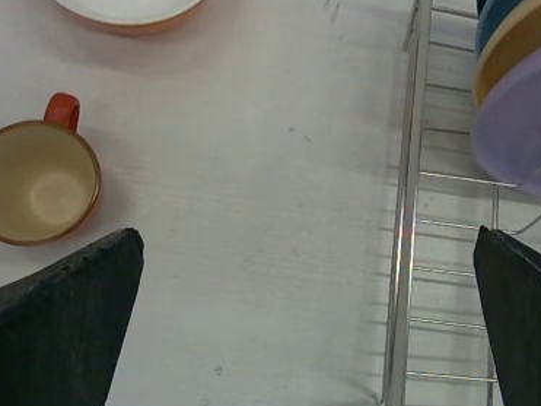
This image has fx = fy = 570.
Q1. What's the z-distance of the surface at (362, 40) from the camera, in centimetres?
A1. 38.8 cm.

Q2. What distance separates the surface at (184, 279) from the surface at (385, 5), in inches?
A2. 9.2 in.

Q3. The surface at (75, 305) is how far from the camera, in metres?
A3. 0.120 m.

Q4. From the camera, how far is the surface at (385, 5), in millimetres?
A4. 394 mm.

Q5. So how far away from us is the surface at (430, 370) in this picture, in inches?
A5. 13.7 in.

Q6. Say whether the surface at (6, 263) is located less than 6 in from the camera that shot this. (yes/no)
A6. No.

